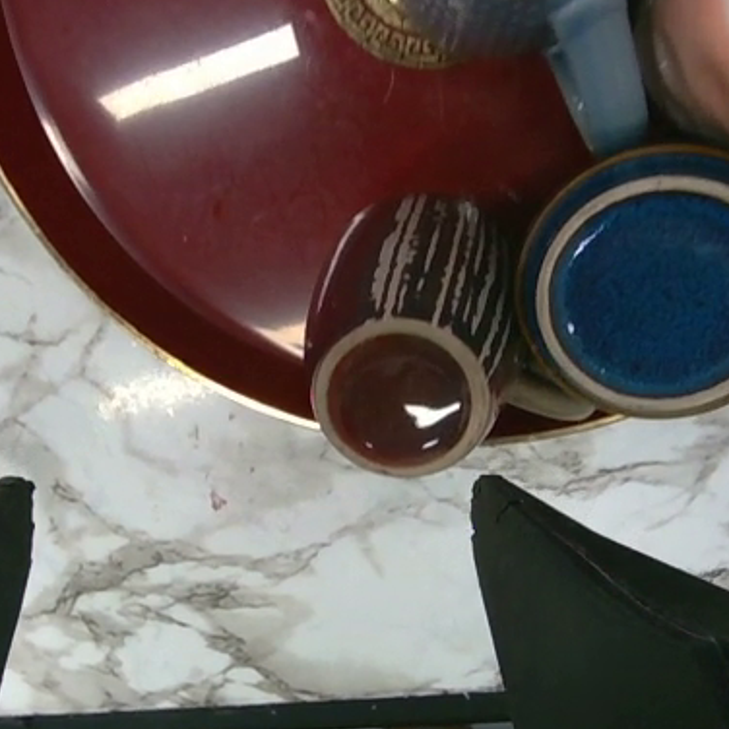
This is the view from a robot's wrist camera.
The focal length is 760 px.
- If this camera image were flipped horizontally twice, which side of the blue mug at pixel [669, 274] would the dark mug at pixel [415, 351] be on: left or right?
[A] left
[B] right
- A
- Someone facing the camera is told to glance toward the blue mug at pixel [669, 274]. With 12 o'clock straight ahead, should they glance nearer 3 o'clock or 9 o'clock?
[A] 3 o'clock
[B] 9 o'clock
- B
